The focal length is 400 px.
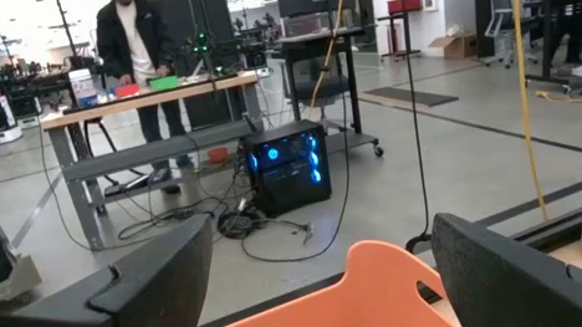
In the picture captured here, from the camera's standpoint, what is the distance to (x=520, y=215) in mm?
1795

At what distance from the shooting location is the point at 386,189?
2.266 metres

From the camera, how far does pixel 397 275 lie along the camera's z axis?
0.288m

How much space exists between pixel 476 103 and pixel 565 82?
81.9 centimetres

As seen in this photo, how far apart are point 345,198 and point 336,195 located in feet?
0.221

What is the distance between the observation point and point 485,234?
90 mm

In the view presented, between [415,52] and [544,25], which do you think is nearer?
[544,25]

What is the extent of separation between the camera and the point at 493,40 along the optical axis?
475.6 centimetres

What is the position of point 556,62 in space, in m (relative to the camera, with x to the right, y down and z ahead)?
(2.595, -0.986, 3.937)

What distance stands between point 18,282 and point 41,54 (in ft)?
10.656

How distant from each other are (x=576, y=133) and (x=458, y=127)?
2.306ft

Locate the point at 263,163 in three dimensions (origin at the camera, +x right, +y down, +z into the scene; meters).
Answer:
(-0.152, -0.001, 2.170)

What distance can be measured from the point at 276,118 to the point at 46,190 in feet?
6.177

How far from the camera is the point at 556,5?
363.6 cm

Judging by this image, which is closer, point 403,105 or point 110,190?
point 110,190

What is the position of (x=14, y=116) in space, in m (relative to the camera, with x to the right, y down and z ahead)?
(-3.046, -0.520, 4.324)

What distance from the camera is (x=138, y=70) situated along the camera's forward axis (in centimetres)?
216.3

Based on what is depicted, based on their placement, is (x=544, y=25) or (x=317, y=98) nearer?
(x=317, y=98)

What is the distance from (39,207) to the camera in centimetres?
284.3

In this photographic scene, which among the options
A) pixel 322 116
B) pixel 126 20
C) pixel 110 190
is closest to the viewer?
pixel 126 20

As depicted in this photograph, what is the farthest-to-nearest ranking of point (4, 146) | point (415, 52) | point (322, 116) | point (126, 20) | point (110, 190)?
1. point (415, 52)
2. point (4, 146)
3. point (322, 116)
4. point (110, 190)
5. point (126, 20)

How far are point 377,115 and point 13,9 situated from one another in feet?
12.571

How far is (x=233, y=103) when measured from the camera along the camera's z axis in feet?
7.852
